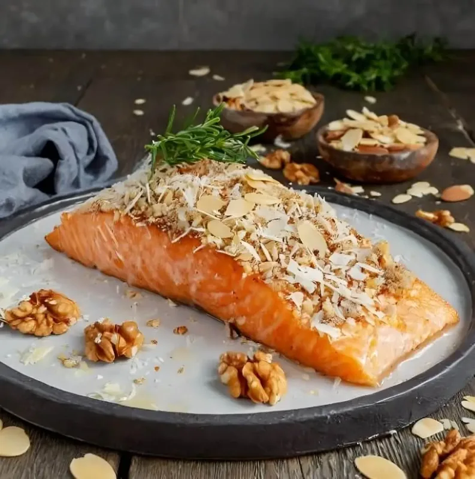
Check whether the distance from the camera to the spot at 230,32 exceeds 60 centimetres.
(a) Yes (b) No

(a)

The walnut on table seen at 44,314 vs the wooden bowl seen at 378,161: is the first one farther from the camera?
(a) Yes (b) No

(b)

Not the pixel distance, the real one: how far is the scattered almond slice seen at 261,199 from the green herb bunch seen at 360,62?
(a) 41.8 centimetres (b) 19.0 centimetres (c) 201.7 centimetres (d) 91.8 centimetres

(a)

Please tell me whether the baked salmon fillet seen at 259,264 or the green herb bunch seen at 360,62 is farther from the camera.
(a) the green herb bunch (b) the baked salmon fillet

(a)

